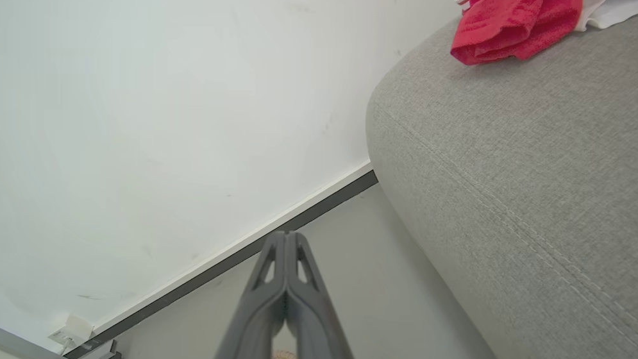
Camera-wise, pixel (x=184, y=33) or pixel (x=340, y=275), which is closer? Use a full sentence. For pixel (x=184, y=33) versus pixel (x=340, y=275), closer to the camera is pixel (x=184, y=33).
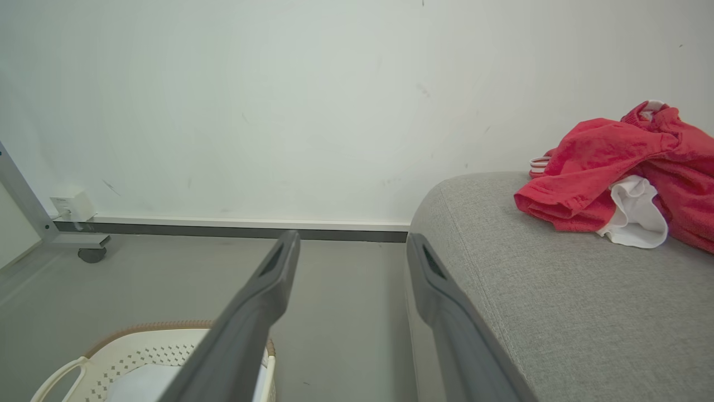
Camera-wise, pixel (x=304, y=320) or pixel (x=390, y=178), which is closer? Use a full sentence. For pixel (x=304, y=320) versus pixel (x=390, y=178), closer to the camera is pixel (x=304, y=320).
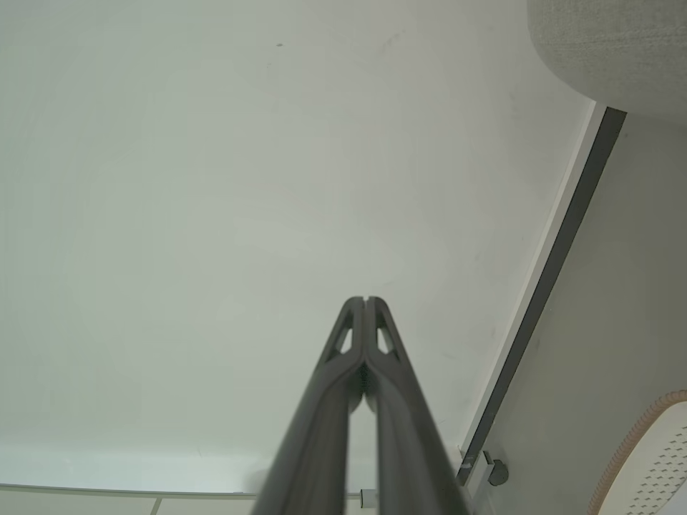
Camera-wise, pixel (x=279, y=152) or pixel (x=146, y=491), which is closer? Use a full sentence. For pixel (x=279, y=152) versus pixel (x=146, y=491), closer to the camera is pixel (x=279, y=152).
